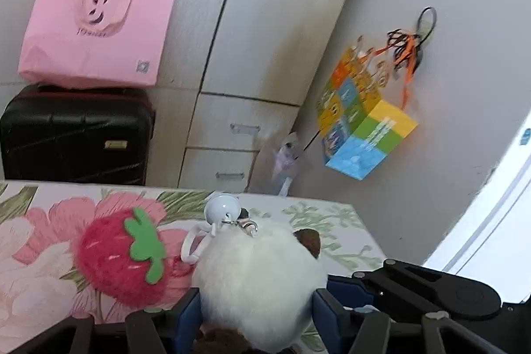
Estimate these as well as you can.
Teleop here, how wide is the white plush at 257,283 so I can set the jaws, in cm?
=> That'd be about 5.4 cm.
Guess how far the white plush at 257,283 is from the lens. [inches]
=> Looks like 5.3 in.
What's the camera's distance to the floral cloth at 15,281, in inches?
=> Roughly 6.4 in.
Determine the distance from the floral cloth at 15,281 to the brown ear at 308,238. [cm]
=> Estimated: 17.9 cm.
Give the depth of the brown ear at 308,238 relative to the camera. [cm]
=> I'd estimate 16.8 cm.
